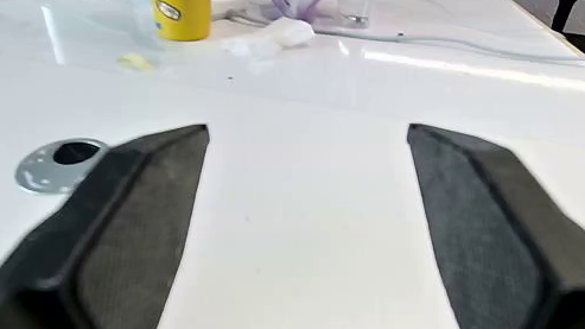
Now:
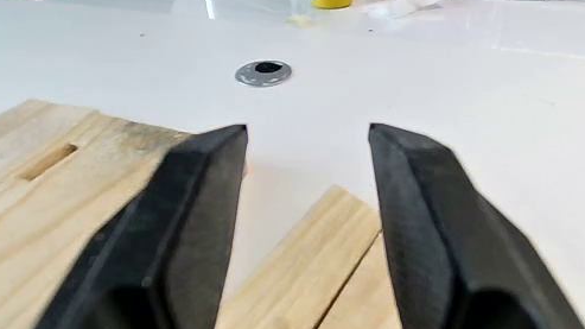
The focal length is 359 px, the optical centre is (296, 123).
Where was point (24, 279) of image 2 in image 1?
out of view
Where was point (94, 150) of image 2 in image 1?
out of view
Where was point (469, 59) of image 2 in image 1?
[338, 128]
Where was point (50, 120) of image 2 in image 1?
out of view
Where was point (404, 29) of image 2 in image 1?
[268, 78]
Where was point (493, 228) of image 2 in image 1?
on the gripper
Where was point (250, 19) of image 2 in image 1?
[67, 55]
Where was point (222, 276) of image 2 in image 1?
on the gripper
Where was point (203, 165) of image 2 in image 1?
on the gripper
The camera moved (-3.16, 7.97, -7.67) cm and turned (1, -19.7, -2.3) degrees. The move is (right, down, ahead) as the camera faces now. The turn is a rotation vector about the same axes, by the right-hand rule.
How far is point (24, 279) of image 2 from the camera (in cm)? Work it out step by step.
In image 1: out of view, so can't triangulate
Estimated depth ≈ 15.7 cm
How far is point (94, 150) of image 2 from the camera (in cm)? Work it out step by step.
In image 1: out of view, so can't triangulate
Estimated depth ≈ 23.4 cm
